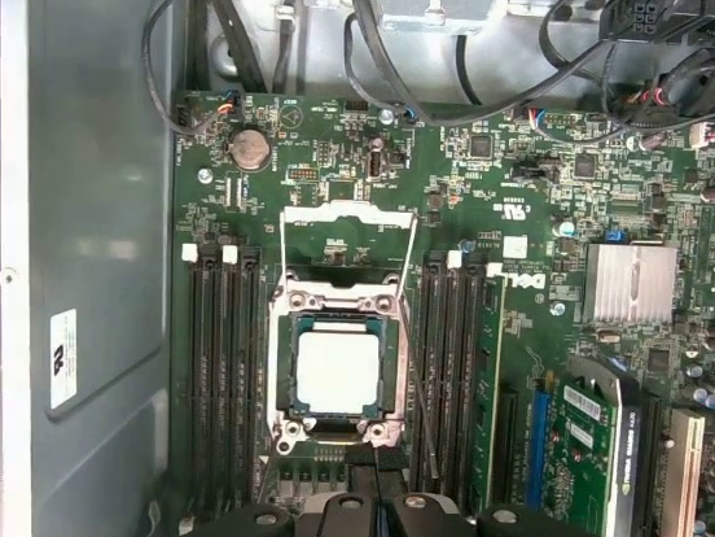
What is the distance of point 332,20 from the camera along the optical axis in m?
0.287

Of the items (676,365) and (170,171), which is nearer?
(170,171)

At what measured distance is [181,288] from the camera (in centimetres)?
27.9

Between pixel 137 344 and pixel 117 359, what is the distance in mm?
23

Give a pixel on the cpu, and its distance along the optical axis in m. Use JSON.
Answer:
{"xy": [337, 371], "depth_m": 0.279}

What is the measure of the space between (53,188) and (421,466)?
0.234 meters

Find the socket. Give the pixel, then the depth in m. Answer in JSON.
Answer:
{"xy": [280, 381], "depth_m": 0.285}

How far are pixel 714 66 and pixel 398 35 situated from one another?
6.57 inches

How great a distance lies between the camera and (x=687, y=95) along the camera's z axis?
0.944 ft

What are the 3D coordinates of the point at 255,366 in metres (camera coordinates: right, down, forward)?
(-0.057, 0.054, 0.284)

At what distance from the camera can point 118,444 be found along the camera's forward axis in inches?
8.97

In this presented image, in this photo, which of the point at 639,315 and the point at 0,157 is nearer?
the point at 0,157

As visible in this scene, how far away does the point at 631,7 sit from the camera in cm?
19.8

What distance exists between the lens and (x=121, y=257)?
0.704 feet

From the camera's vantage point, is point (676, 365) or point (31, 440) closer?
point (31, 440)

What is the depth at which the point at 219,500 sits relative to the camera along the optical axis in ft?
0.943

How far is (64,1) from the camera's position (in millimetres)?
154

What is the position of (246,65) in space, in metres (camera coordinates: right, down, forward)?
(-0.061, -0.112, 0.281)

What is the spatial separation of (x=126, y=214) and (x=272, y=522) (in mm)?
159
